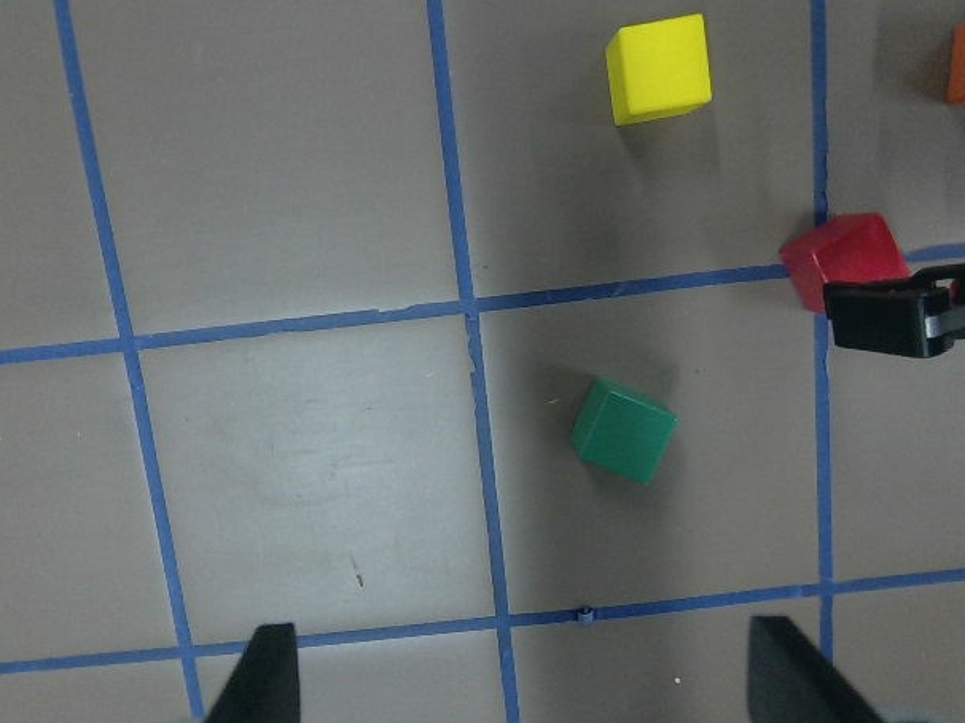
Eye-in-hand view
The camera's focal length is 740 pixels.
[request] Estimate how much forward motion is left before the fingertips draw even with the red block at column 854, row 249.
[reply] roughly 30.2 centimeters
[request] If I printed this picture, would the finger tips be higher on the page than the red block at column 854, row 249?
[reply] no
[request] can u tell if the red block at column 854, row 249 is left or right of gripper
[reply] right
